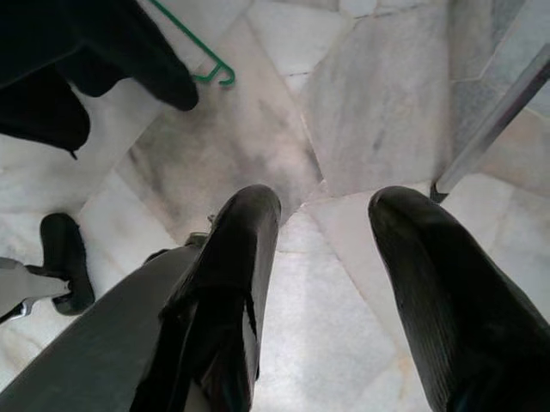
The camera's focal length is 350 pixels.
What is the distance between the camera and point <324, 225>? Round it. 65 cm
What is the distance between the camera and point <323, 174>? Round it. 64 cm
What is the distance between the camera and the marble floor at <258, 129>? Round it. 64 cm
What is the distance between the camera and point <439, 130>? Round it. 63 cm
